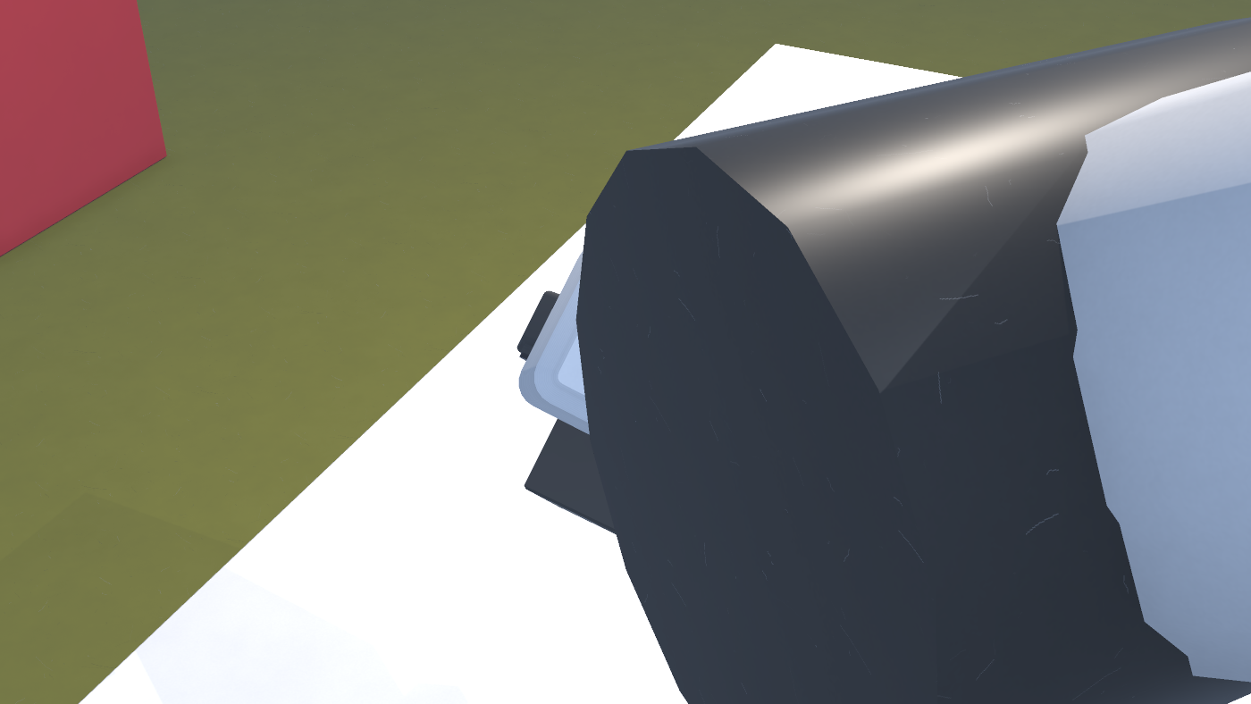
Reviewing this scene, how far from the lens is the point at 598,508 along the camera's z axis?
457 millimetres

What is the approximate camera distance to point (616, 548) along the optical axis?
23.57 inches

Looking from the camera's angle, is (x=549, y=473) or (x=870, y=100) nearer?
(x=870, y=100)

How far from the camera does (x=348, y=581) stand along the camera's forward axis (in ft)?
1.915

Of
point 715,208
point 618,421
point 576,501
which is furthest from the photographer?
point 576,501

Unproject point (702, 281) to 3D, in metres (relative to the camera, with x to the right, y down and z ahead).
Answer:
(0.010, -0.009, 0.198)

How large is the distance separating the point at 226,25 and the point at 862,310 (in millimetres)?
2883

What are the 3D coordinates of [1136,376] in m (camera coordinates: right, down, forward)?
(0.056, 0.003, 0.165)

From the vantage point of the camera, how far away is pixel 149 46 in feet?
9.136

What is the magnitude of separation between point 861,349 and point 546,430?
0.505 meters

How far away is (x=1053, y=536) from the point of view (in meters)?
0.168

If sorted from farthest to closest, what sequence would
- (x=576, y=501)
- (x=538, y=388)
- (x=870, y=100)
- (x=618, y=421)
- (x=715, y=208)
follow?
(x=576, y=501)
(x=538, y=388)
(x=618, y=421)
(x=870, y=100)
(x=715, y=208)

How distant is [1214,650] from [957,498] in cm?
4.1

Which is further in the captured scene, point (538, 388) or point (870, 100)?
point (538, 388)

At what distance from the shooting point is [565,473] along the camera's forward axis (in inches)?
18.29

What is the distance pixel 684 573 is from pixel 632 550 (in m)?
0.021

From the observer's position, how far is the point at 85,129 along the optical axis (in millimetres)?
2221

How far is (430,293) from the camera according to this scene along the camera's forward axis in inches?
80.75

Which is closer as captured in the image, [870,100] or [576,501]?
[870,100]

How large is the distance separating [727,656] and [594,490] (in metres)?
0.238

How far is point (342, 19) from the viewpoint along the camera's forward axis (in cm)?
289.2

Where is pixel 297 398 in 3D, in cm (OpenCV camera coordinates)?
(-40.8, 5.7, 184.8)
